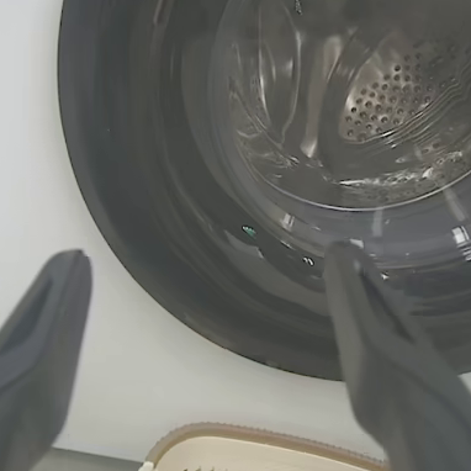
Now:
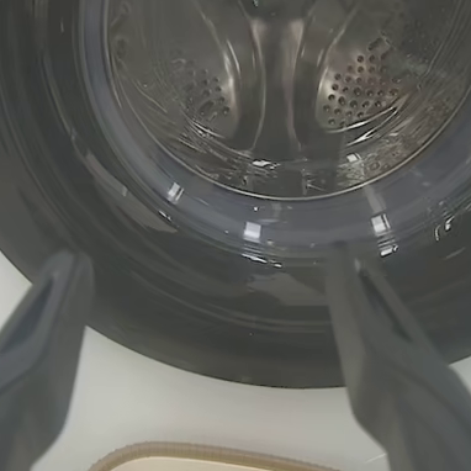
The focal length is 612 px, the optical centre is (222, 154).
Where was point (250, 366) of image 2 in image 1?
[311, 360]
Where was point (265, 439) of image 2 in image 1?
[296, 424]
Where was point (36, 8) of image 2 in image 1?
[185, 23]
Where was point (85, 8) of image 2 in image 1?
[223, 26]
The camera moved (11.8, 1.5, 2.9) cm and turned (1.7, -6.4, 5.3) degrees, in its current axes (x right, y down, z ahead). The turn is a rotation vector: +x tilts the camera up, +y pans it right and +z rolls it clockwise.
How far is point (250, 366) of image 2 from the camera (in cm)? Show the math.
In image 1: (311, 360)
Lens distortion: small
Corrected for the turn = (311, 360) rotated by (-1.7, 6.4, -5.3) degrees = (404, 373)
Disparity in x = 404 - 250 = 154 px
Pixels from centre = 404 - 222 = 182 px
Depth = (focal length × move right - pixels from centre × move ahead) / disparity = (612 × 11.8 - 182 × 2.9) / 154 = (7221.6 - 527.8) / 154 = 6693.8 / 154 = 43.5 cm
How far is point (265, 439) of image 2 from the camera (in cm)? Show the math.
In image 1: (296, 424)
Lens distortion: small
Corrected for the turn = (296, 424) rotated by (-1.7, 6.4, -5.3) degrees = (395, 441)
Disparity in x = 395 - 265 = 130 px
Pixels from centre = 395 - 222 = 173 px
Depth = (focal length × move right - pixels from centre × move ahead) / disparity = (612 × 11.8 - 173 × 2.9) / 130 = (7221.6 - 501.7) / 130 = 6719.9 / 130 = 51.7 cm
